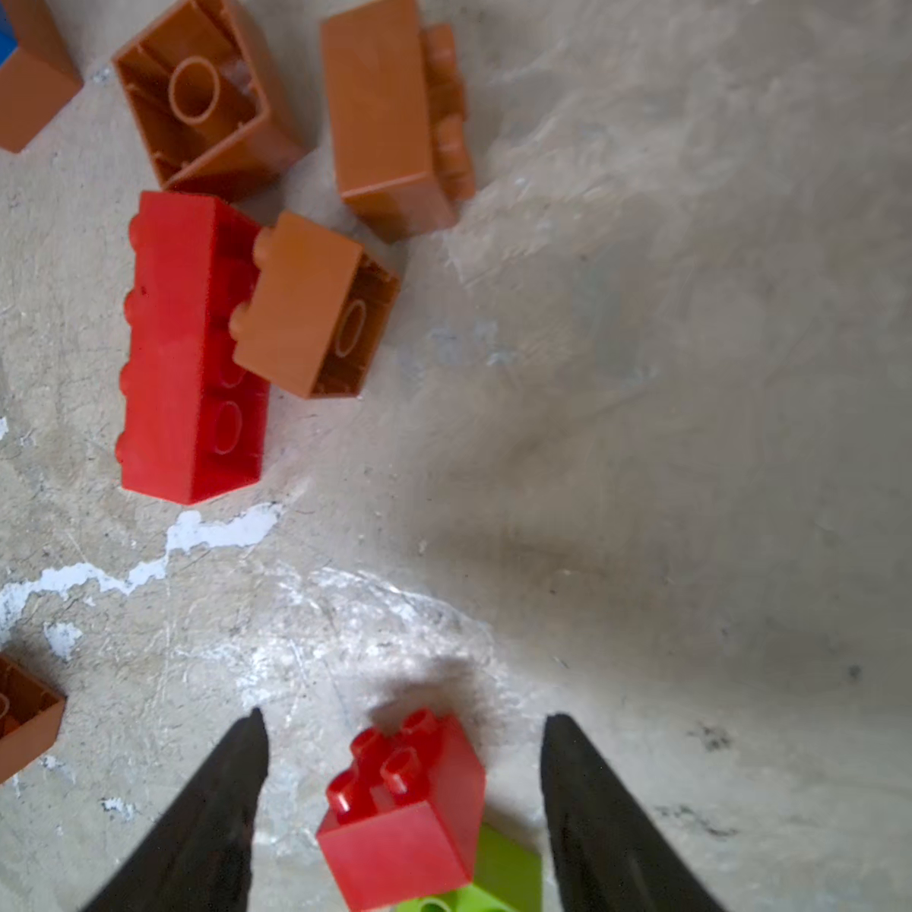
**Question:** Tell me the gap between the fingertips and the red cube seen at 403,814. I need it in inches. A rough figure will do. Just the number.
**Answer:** 1

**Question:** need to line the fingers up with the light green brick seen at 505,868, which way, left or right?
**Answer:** right

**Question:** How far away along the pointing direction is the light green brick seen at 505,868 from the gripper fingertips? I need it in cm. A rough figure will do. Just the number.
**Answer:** 1

